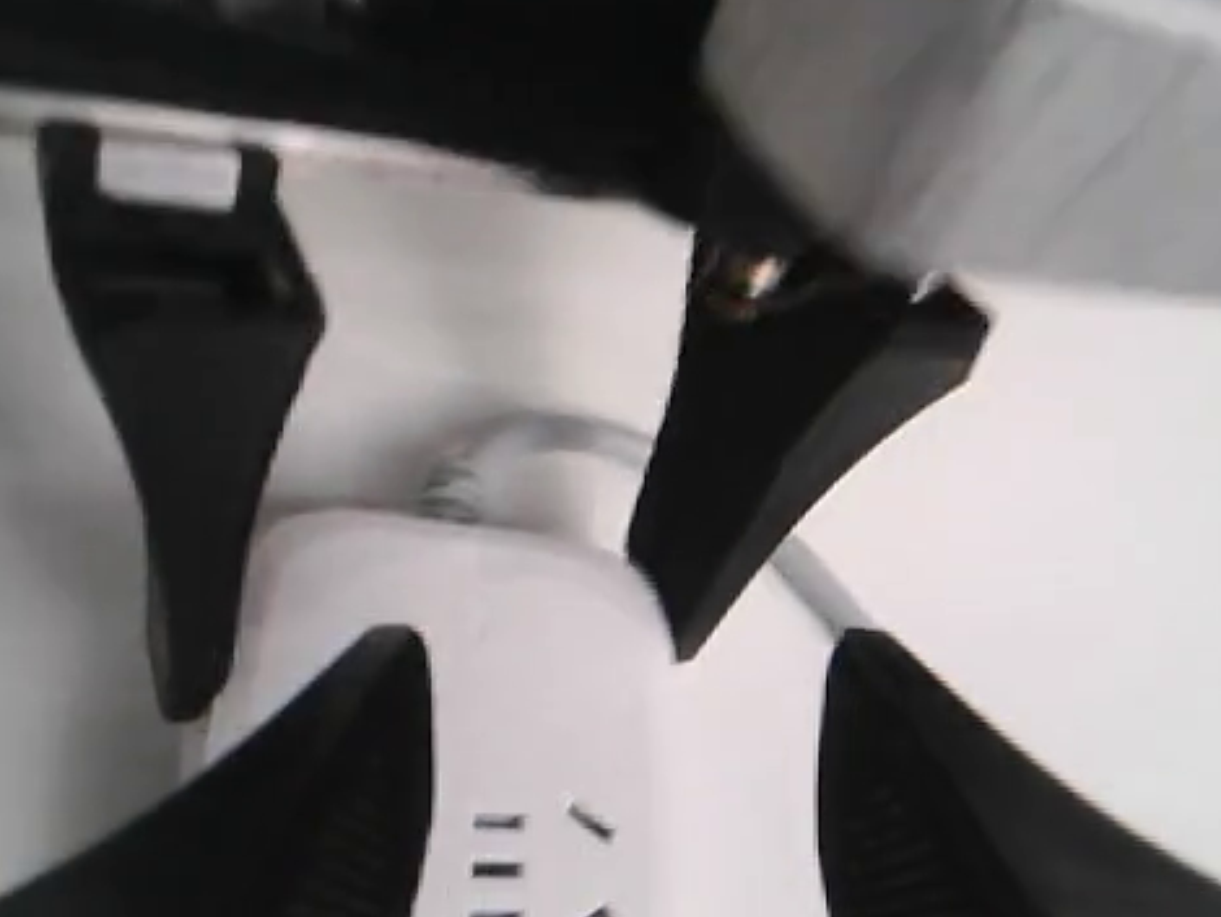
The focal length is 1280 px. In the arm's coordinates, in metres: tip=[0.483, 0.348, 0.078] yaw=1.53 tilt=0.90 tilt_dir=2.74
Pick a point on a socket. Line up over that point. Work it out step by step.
Socket: pixel (539, 868)
Going straight down, the gripper lands at: (352, 895)
Gap right in the image ≈ 0.020 m
Gap up in the image ≈ 0.002 m
Image right, in the arm's axes = (cos(yaw), sin(yaw)) = (cos(1.53), sin(1.53)) = (0.041, 0.999)
Image up, in the arm's axes = (-sin(yaw), cos(yaw)) = (-0.999, 0.041)
Move = gap right × image right + gap up × image up = 0.020 × (0.041, 0.999) + 0.002 × (-0.999, 0.041) = (-0.001, 0.020) m
Goal = tip + move = (0.483, 0.348) + (-0.001, 0.020) = (0.482, 0.368) m
Length of the move = √((-0.001)² + 0.020²) = 0.02002 m
Lined up before moving (within 0.02 m)? 0.02002 ≥ 0.02, so no
